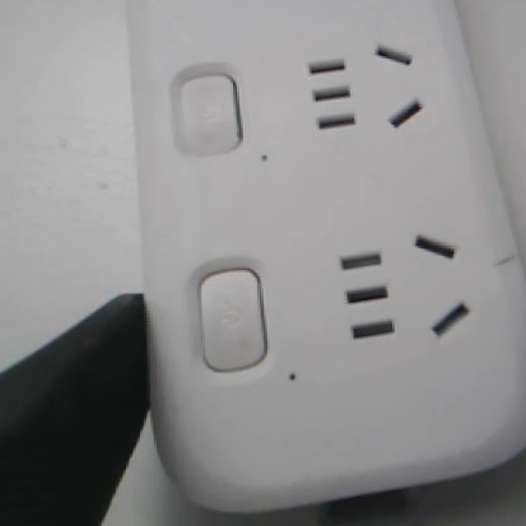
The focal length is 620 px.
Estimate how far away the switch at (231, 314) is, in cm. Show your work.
True size ≈ 1.7 cm
Opposite edges: (227, 272), (237, 369)
Apparent size = sqrt((237 - 227)^2 + (369 - 272)^2) = 98 px
Depth = focal length * true size / apparent size = 620 * 1.7 / 98 = 10.8 cm
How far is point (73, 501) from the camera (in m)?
0.09
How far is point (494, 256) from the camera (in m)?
0.11
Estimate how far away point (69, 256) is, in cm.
14.4
